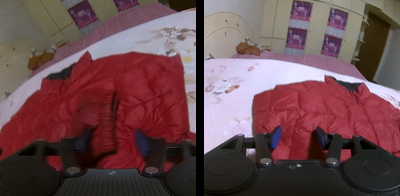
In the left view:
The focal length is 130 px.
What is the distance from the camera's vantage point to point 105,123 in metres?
0.128

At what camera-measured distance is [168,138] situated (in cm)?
12.0

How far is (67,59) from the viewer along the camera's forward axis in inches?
18.32

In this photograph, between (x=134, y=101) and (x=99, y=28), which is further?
(x=99, y=28)

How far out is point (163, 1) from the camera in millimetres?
1838

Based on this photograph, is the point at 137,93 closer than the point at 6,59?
Yes

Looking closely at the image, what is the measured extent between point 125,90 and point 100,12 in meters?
2.178

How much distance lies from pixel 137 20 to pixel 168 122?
1.266 m

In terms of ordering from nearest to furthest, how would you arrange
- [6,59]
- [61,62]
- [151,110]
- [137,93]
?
1. [151,110]
2. [137,93]
3. [61,62]
4. [6,59]

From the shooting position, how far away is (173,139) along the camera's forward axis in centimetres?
11.6

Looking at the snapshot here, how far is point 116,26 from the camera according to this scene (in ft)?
4.055

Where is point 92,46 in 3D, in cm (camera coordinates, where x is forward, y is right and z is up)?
(43.0, -2.2, 17.6)

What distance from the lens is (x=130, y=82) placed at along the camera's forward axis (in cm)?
19.5

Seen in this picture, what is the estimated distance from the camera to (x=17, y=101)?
481mm

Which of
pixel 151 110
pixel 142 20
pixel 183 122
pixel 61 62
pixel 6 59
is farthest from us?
pixel 6 59

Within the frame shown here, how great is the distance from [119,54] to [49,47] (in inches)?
87.17

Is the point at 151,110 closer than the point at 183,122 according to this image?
No

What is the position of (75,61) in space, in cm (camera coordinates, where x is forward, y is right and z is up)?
(41.7, -7.5, 11.8)

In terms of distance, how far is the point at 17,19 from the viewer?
1490 mm

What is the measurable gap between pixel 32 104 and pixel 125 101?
0.857ft

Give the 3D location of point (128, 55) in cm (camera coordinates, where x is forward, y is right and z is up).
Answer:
(26.0, 6.1, 8.8)

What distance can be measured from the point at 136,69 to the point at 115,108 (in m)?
0.090

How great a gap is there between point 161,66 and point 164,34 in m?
0.163
